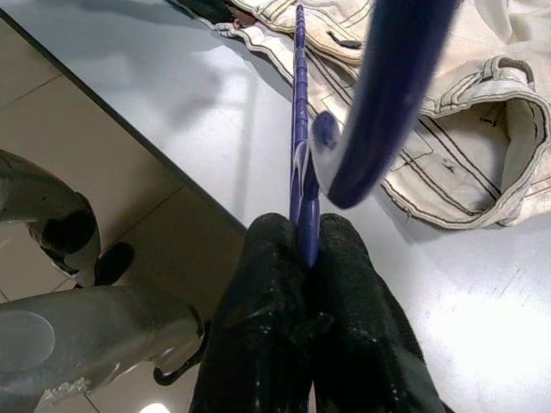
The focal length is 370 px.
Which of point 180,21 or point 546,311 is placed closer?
point 546,311

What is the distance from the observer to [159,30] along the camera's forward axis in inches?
11.08

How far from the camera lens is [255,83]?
0.266 metres

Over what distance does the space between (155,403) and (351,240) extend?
0.890 metres

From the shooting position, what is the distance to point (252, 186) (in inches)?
9.12

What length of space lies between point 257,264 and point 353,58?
0.767ft

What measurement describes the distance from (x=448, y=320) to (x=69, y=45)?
32.0 cm

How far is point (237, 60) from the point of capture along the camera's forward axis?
27.3cm

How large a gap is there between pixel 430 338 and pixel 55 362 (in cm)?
31.1

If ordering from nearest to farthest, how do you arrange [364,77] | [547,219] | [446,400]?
[364,77]
[446,400]
[547,219]

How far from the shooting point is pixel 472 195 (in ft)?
0.757

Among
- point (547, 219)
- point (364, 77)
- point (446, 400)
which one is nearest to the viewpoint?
point (364, 77)

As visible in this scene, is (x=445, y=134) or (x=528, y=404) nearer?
(x=528, y=404)

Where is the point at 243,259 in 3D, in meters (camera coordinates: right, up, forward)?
(-0.006, -0.011, 0.072)

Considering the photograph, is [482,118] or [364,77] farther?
[482,118]

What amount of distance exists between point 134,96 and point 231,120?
0.071m

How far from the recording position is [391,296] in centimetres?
6.7

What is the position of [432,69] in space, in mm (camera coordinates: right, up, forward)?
(25, 21, 56)

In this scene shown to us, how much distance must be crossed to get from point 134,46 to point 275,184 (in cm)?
15.7

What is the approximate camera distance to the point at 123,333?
390 millimetres

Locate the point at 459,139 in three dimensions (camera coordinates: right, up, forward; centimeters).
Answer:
(12.4, 4.5, 24.4)

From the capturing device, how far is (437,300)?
0.689 ft

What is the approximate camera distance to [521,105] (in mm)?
205
